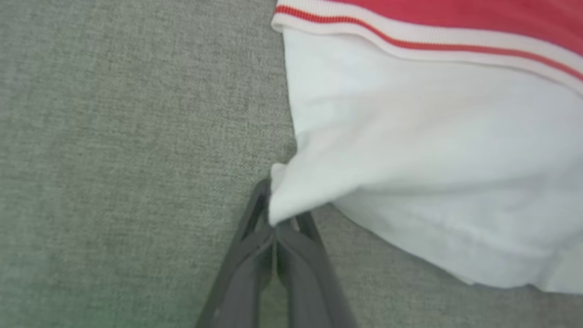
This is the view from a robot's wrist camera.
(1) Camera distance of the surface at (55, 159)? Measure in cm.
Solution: The surface at (55, 159) sits about 9.1 cm away.
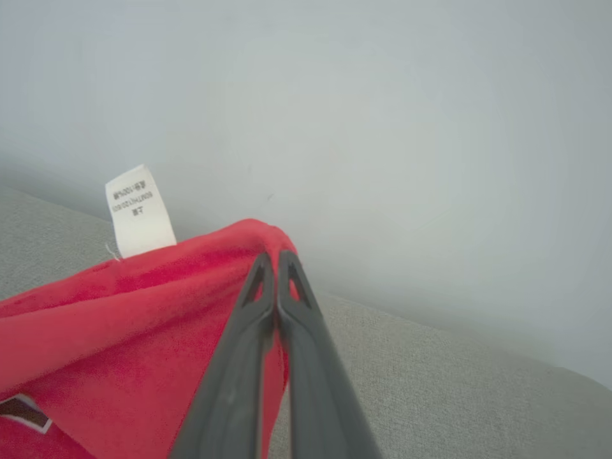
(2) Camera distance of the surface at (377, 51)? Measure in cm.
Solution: The surface at (377, 51) sits about 32.1 cm away.
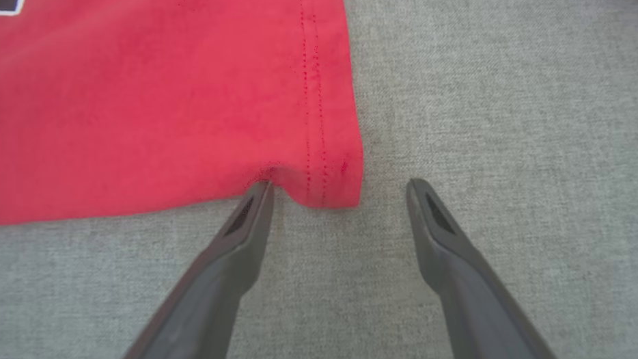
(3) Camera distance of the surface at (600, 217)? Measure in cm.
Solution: The surface at (600, 217) sits about 10.3 cm away.
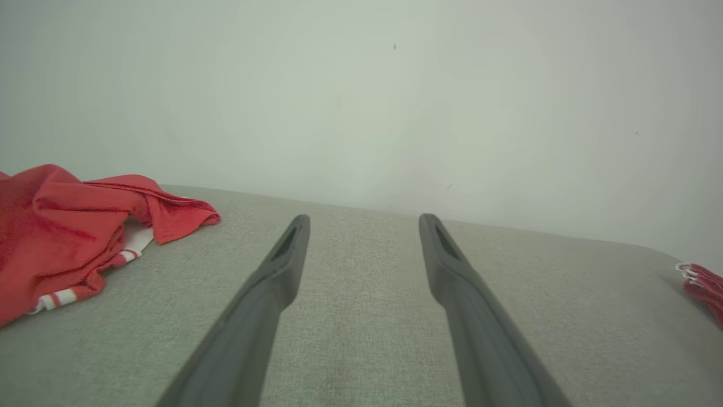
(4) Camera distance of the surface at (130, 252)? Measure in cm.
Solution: The surface at (130, 252) sits about 25.3 cm away.
